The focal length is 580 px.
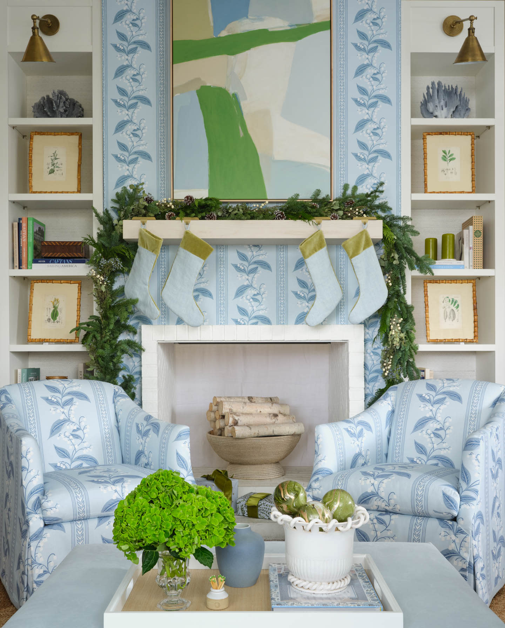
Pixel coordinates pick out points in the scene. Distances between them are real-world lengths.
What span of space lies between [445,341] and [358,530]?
1.47 m

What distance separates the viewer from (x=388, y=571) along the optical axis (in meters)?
1.31

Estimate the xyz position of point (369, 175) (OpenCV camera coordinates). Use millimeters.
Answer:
(621, -739, 3080)

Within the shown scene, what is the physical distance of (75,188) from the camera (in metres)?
3.21

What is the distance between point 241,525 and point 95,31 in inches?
111

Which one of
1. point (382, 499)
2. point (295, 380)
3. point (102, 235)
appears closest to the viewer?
point (382, 499)

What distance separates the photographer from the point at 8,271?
121 inches

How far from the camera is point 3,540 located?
2.08m

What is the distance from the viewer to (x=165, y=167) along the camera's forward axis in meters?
3.08

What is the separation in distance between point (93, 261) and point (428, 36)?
7.09 ft

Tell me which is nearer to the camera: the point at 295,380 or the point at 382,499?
the point at 382,499

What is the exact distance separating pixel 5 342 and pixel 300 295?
159cm

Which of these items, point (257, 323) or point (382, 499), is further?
point (257, 323)

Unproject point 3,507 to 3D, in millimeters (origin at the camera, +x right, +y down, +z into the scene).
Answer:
(-899, 700, 2094)

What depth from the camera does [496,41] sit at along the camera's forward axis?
3.12m

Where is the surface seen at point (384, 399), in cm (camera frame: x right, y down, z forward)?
(58, 38, 255)

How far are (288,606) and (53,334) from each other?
2.45m

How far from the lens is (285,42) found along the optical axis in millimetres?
3064

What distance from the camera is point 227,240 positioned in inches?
116

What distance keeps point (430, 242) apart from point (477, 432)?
152cm

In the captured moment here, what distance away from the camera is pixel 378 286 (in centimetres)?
287

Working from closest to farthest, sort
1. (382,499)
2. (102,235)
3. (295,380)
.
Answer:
1. (382,499)
2. (102,235)
3. (295,380)

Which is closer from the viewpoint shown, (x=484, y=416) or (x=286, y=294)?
(x=484, y=416)
